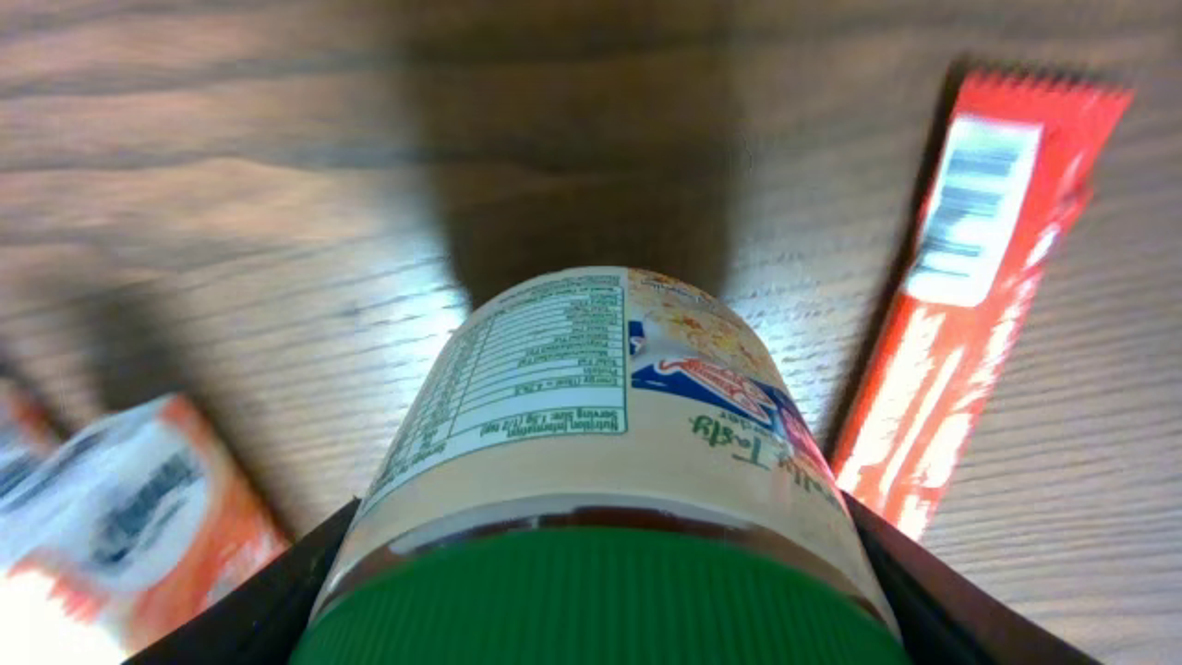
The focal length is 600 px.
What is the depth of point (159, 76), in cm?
10.8
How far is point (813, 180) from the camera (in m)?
0.116
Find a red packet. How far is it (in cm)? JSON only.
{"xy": [1031, 122], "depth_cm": 10.7}
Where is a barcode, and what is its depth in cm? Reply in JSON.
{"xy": [990, 148], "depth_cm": 10.7}
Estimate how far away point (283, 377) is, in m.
0.139
